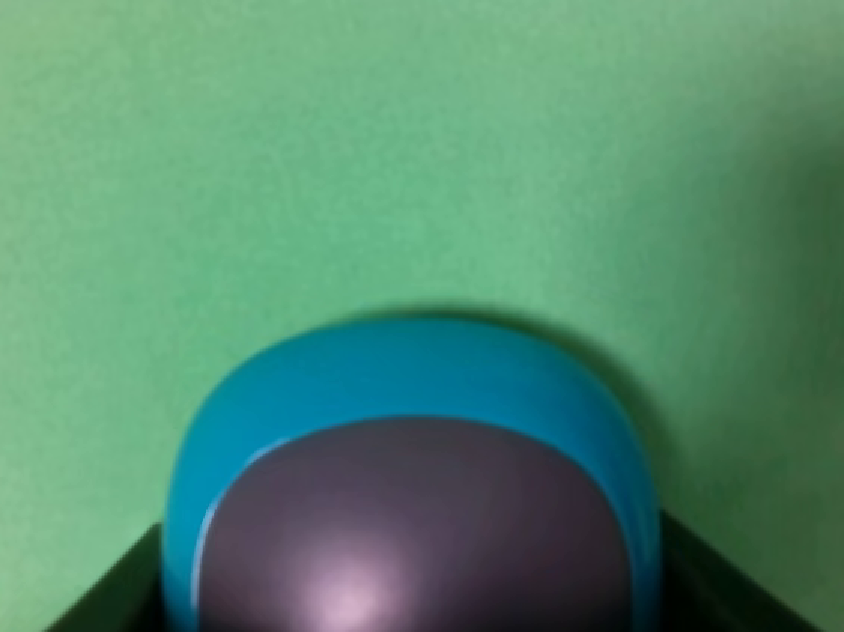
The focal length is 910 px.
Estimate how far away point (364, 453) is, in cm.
9.2
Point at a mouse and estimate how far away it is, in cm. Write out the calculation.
Position in the image: (411, 530)
Edge pixels: (166, 517), (658, 517)
Size in pixels = 658 - 166 = 492 px
Physical size ≈ 5.2 cm
Depth = focal length * physical size / size in pixels = 910 * 5.2 / 492 = 9.6 cm
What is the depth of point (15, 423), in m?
0.127
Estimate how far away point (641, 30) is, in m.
0.115
